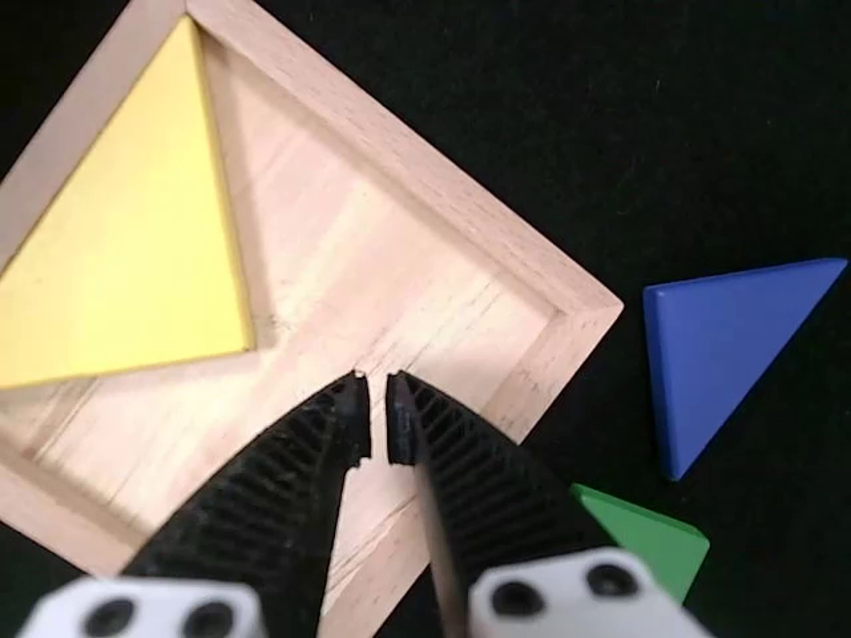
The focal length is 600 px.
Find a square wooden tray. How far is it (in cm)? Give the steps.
Position in the image: (386, 265)
Opposite edges: (67, 557), (402, 122)
Size in the image = sqrt((402 - 67)^2 + (557 - 122)^2) = 549 px
Actual size: about 12.3 cm
Depth = focal length * actual size / size in the image = 600 * 12.3 / 549 = 13.4 cm
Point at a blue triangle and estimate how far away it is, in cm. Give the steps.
Position in the image: (716, 328)
Opposite edges: (652, 286), (762, 372)
Size in the image = sqrt((762 - 652)^2 + (372 - 286)^2) = 140 px
Actual size: about 3.4 cm
Depth = focal length * actual size / size in the image = 600 * 3.4 / 140 = 14.6 cm
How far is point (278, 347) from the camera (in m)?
0.140
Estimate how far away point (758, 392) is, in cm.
15.3
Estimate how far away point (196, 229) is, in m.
0.127
